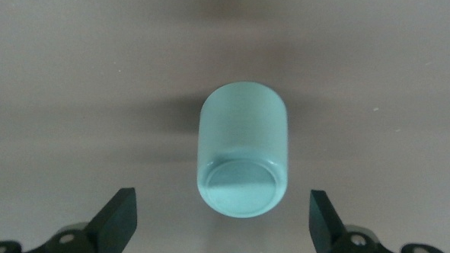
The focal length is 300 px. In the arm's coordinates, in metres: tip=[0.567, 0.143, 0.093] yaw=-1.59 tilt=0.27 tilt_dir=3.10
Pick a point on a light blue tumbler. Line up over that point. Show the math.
Light blue tumbler: at (242, 138)
Spot straight below the gripper: (227, 178)
Error right in the image: about 0.010 m
Error up in the image: about 0.020 m
Image right, in the arm's axes = (cos(yaw), sin(yaw)) = (cos(-1.59), sin(-1.59)) = (-0.019, -1.000)
Image up, in the arm's axes = (-sin(yaw), cos(yaw)) = (1.000, -0.019)
Move = error right * image right + error up * image up = 0.010 * (-0.019, -1.000) + 0.020 * (1.000, -0.019) = (0.020, -0.010) m
Target = tip + move = (0.567, 0.143) + (0.020, -0.010) = (0.587, 0.133) m
Length of the move = sqrt(0.020^2 + (-0.010)^2) = 0.022 m
Already lined up (within 0.02 m)? 0.022 >= 0.02, so no
